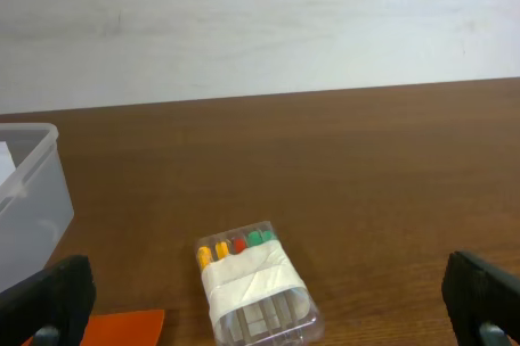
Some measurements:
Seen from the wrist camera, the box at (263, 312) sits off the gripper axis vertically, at 13.2cm down.
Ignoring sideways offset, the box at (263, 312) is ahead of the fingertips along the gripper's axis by 9.5cm.
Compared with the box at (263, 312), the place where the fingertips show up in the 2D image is higher.
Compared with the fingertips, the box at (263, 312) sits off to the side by 0.4cm to the left.
